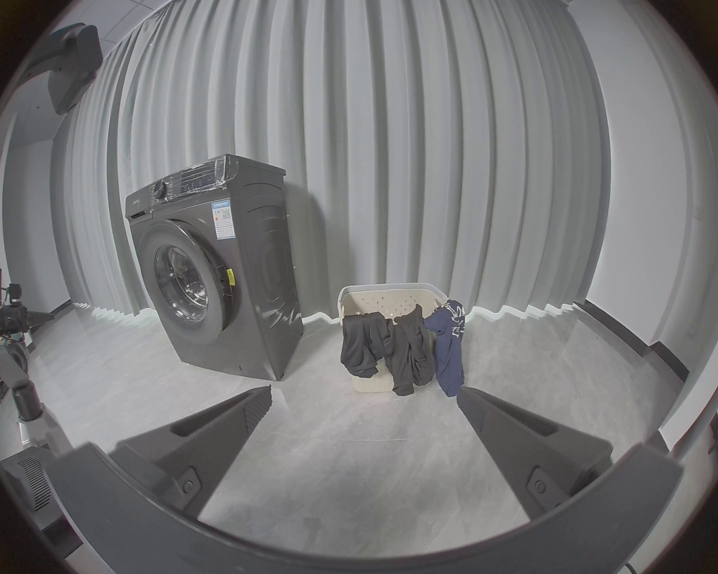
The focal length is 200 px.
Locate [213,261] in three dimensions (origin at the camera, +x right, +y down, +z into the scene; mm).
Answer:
(-456, -82, 545)

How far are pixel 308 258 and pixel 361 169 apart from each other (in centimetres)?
53.6

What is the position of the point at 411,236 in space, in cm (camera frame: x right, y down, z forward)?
(26.2, -25.5, 97.8)

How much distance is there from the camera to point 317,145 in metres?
0.83

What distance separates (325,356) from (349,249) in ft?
1.86

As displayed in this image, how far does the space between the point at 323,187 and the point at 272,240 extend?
1.249 feet

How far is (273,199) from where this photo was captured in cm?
70.6

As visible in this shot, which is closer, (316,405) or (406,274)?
(316,405)

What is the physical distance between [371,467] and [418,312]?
0.49 meters

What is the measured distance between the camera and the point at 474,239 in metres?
0.98

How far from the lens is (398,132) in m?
0.80

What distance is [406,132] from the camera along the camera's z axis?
0.78 m

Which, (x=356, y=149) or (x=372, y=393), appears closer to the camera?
(x=372, y=393)

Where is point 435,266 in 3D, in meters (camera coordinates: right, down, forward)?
(0.413, -0.114, 1.050)

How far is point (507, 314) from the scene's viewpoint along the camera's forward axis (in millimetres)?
1167

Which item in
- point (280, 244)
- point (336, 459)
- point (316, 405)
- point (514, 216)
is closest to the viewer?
point (336, 459)

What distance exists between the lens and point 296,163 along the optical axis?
0.88 metres

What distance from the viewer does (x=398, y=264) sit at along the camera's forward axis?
1.05 metres

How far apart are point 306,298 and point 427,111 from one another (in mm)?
1195

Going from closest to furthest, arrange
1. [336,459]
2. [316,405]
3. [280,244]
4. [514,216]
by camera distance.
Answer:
[336,459], [316,405], [280,244], [514,216]

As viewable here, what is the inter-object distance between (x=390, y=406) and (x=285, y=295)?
2.028 ft

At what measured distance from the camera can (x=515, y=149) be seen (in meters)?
0.77
